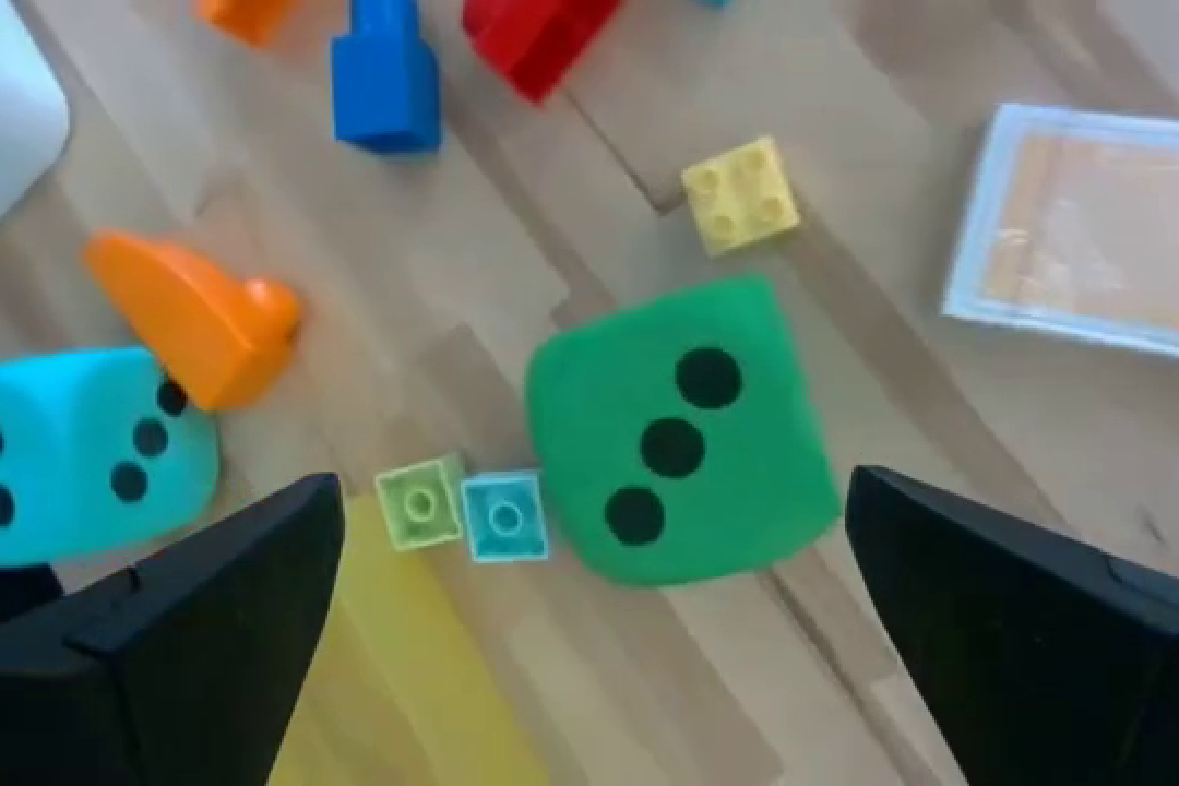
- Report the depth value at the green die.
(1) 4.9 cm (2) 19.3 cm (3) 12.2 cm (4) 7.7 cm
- 2
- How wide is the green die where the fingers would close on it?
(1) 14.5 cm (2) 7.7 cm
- 2
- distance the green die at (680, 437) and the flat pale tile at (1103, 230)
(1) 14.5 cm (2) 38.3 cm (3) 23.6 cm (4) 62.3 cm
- 1
